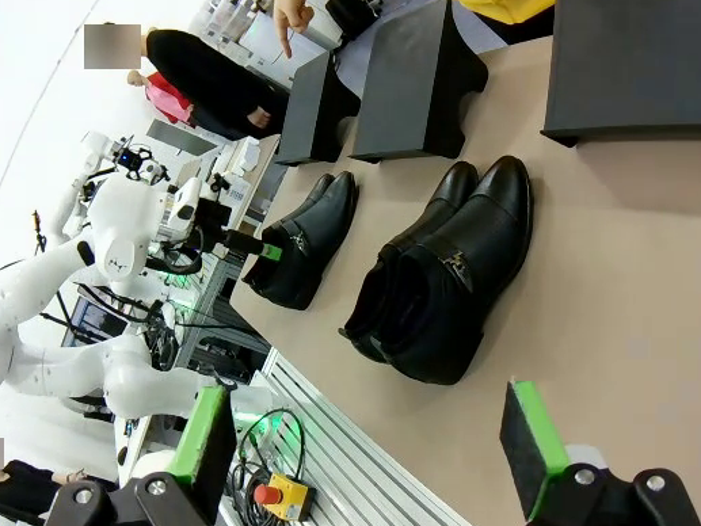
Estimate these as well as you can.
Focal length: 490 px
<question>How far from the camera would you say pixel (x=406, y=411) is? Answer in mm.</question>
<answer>Around 564 millimetres</answer>
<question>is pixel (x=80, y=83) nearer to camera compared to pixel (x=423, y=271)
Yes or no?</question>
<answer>No</answer>
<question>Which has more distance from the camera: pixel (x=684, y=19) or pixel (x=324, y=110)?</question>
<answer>Pixel (x=324, y=110)</answer>
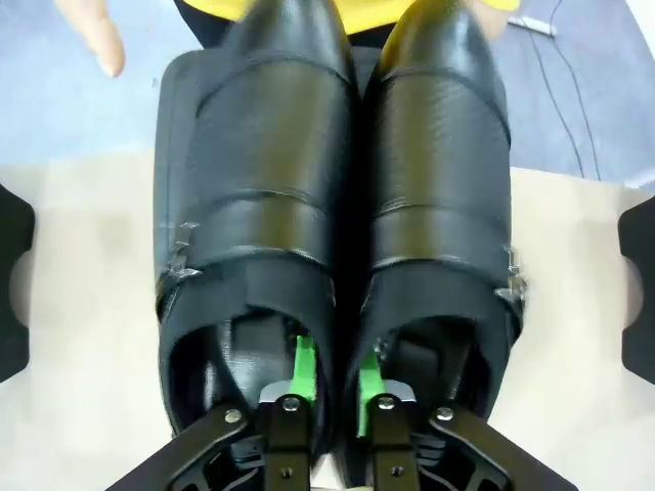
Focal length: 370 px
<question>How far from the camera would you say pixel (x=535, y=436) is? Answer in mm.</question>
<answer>Around 279 millimetres</answer>
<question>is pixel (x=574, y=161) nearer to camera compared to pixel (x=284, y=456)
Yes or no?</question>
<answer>No</answer>
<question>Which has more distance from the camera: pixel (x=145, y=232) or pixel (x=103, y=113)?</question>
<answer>Pixel (x=103, y=113)</answer>
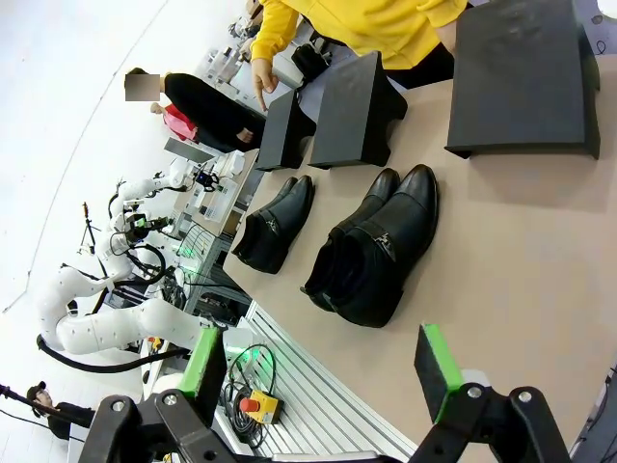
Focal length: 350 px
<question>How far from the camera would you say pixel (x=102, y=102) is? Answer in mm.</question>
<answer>Around 3989 millimetres</answer>
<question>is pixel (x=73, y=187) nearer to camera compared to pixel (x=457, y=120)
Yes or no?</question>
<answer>No</answer>
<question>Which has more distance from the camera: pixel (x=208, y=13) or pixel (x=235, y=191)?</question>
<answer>Pixel (x=208, y=13)</answer>
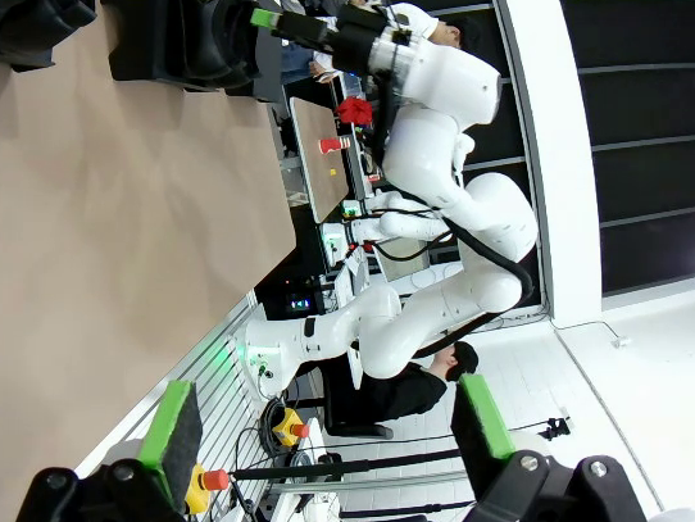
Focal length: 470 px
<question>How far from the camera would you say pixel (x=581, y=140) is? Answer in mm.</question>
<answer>Around 3612 millimetres</answer>
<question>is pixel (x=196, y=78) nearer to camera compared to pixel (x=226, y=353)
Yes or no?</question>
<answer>Yes</answer>
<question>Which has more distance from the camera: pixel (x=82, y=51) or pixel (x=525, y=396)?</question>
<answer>Pixel (x=525, y=396)</answer>
